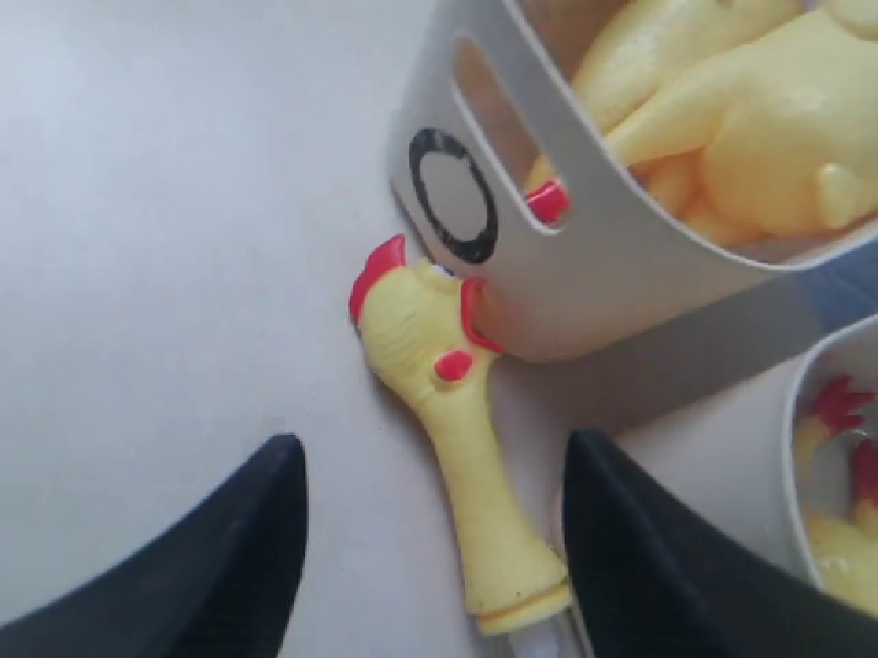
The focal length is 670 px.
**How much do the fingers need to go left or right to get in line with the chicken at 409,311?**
0.9 centimetres left.

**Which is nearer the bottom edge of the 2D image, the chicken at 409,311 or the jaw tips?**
The jaw tips.

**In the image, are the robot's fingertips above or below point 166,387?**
Below.

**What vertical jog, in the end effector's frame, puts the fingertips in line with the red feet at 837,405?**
10.9 centimetres down.

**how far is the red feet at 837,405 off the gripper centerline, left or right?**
21.8 centimetres right.

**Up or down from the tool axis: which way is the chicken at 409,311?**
Down.

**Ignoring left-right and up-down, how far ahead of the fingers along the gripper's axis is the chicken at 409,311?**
15.4 centimetres.

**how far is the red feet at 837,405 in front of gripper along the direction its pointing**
22.0 centimetres.

